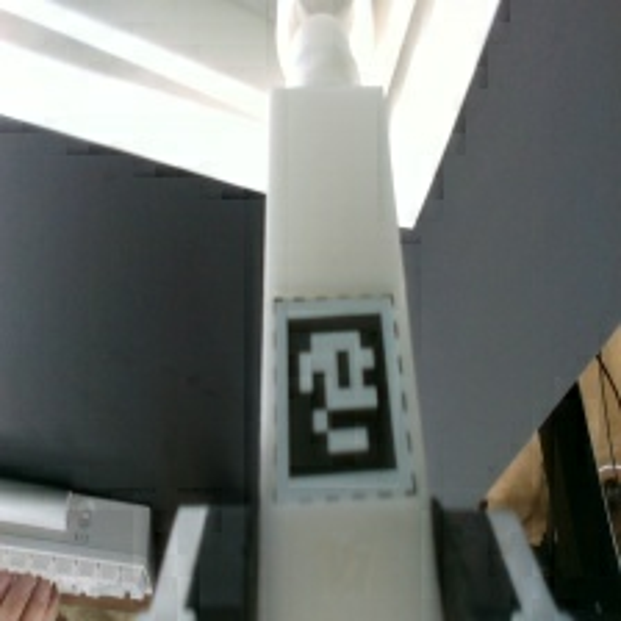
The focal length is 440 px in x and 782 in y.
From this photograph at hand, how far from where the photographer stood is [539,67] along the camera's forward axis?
0.615 feet

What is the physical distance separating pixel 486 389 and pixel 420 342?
0.06 m

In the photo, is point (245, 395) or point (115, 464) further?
point (115, 464)

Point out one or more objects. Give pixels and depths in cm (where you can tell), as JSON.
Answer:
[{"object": "bright tabletop", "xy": [112, 84], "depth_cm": 15.8}, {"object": "leg", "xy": [339, 250]}]

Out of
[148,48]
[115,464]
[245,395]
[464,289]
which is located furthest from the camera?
[115,464]

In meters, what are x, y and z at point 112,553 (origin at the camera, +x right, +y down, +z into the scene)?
(-0.181, 0.124, 0.392)

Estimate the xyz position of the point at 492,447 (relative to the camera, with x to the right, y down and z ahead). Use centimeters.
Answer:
(14.2, 6.4, 35.2)

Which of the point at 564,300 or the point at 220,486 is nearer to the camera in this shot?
the point at 564,300

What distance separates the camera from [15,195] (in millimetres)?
223

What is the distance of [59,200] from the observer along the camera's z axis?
0.737 ft

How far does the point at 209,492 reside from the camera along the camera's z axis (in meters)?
0.40

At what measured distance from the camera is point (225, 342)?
284 mm

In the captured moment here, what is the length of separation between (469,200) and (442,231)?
0.02 m

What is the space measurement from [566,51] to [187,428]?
0.28 meters

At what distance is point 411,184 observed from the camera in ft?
0.58

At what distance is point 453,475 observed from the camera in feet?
1.24

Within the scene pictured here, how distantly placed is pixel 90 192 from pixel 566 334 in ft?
0.93

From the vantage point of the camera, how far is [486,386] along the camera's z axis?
308 millimetres
